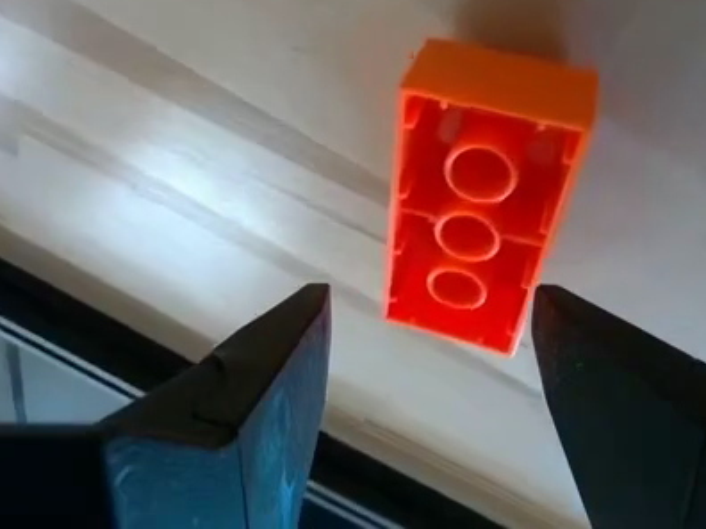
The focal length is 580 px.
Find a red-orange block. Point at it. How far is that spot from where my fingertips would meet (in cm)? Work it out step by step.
Where the fingertips would meet: at (442, 314), depth ≈ 11.0 cm
Red-orange block: at (498, 107), depth ≈ 8.8 cm
Forward = object depth - fingertip depth = 8.8 - 11.0 = -2.2 cm
Right of the fingertips ≈ 0.6 cm
Down from the fingertips ≈ -3.5 cm
Total distance = √(forward² + right² + down²) = √((-2.2)² + 0.6² + (-3.5)²) = 4.2 cm
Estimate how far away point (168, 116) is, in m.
0.145
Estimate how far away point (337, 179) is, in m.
0.142
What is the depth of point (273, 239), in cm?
16.5
